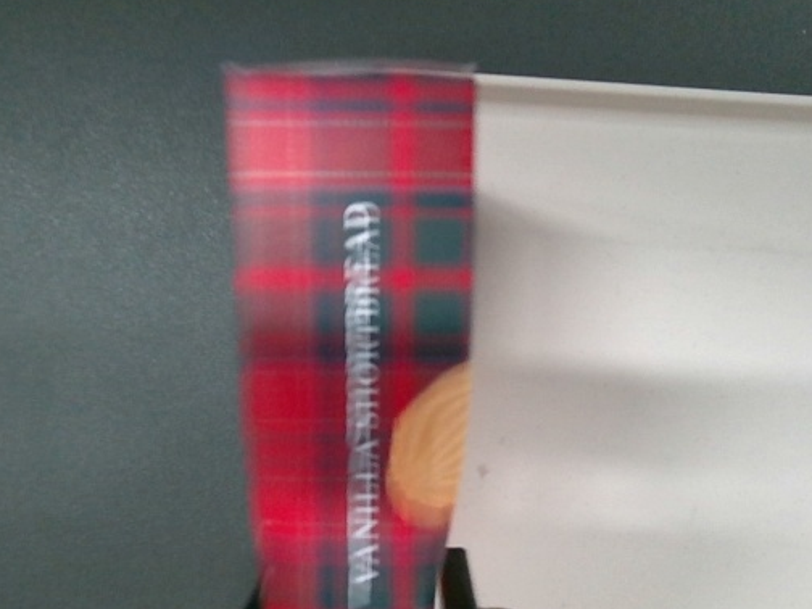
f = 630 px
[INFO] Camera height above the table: 8.6 inches
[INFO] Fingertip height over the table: 2.4 inches
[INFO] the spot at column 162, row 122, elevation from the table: 0.0 inches
